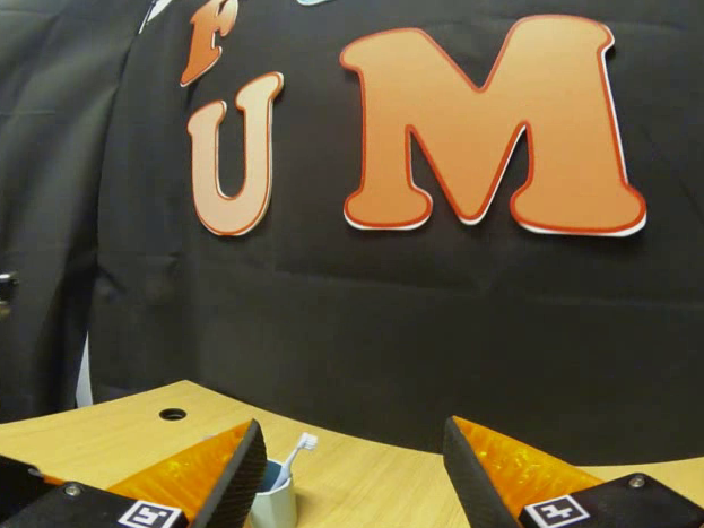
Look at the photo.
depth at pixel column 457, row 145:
15.6 in
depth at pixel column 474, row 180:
15.4 in
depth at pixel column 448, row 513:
12.6 in
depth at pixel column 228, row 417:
21.2 in
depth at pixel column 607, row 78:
11.1 in
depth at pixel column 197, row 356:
26.9 in
